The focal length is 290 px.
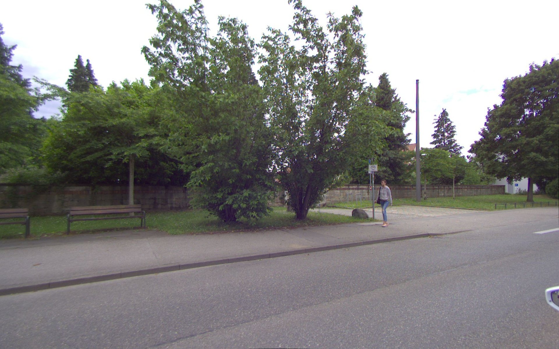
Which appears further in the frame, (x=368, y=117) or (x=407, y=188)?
(x=407, y=188)

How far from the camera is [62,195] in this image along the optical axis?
41.1 ft

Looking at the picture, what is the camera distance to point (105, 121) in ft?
35.1

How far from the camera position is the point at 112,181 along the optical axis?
46.7 feet

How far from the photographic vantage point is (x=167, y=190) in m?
15.1

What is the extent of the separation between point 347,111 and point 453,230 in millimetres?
5559

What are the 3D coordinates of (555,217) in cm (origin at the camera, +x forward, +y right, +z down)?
(1380, 1319, 188)

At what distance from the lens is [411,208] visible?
714 inches

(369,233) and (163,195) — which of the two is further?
(163,195)

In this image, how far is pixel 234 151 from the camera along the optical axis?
9.20 metres

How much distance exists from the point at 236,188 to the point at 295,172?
93.3 inches

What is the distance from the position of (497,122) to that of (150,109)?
27750mm

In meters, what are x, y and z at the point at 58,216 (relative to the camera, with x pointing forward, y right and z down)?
(10.96, -8.54, 1.47)

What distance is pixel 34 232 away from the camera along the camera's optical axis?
834cm

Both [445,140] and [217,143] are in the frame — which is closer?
[217,143]

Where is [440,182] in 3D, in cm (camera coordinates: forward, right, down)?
(3094, 1712, 63)

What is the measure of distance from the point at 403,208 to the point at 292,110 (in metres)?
11.7

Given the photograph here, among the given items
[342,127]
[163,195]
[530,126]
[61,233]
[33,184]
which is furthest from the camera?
[530,126]

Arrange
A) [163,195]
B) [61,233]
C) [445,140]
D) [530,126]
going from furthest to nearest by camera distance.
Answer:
[445,140]
[530,126]
[163,195]
[61,233]

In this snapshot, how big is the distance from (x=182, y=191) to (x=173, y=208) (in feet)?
3.31

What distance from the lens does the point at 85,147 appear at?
39.2 ft

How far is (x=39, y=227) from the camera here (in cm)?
904

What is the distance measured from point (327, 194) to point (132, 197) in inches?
517
